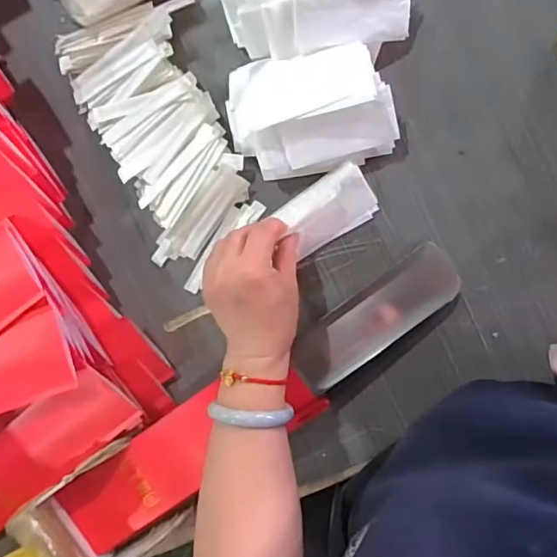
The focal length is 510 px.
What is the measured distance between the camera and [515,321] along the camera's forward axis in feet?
1.44

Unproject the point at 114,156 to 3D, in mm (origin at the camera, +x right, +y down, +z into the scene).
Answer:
(-147, -110, 474)

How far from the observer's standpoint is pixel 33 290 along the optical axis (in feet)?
1.49

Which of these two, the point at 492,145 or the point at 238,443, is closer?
the point at 238,443

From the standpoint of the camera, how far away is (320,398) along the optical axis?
46.6 cm

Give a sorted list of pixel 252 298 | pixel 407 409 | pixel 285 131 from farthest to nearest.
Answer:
pixel 407 409, pixel 285 131, pixel 252 298

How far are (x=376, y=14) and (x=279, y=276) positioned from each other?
22.6 cm

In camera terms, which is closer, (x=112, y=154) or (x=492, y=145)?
(x=492, y=145)

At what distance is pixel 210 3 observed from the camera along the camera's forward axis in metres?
0.47

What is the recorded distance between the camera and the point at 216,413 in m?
0.39

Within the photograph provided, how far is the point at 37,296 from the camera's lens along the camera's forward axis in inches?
17.80

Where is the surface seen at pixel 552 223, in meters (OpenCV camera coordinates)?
(0.238, -0.047, 0.426)

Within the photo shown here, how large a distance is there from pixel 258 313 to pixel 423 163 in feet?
0.66

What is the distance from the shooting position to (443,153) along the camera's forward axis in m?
0.44

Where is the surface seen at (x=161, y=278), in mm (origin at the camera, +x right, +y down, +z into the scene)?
(-112, 1, 500)

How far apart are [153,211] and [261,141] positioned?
12.2 cm

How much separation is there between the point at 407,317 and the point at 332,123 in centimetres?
18.3

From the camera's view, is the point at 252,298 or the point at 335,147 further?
the point at 335,147

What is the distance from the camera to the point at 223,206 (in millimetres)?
468

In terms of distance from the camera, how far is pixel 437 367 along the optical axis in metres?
0.46

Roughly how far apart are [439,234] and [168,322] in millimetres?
270

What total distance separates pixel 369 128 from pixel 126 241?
25.2cm

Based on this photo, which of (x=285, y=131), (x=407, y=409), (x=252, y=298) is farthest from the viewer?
(x=407, y=409)
